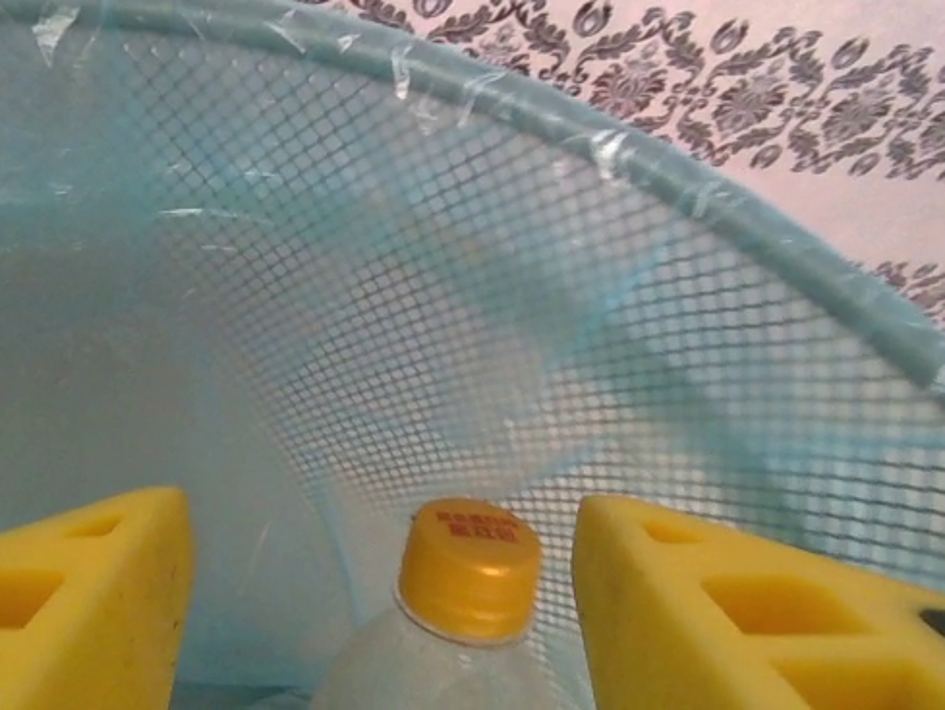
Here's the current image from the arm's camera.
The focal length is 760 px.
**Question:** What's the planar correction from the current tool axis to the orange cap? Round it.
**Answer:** 2 cm to the right and 5 cm down to line up with the orange cap.

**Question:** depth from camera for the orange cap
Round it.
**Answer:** The orange cap sits about 15 cm away.

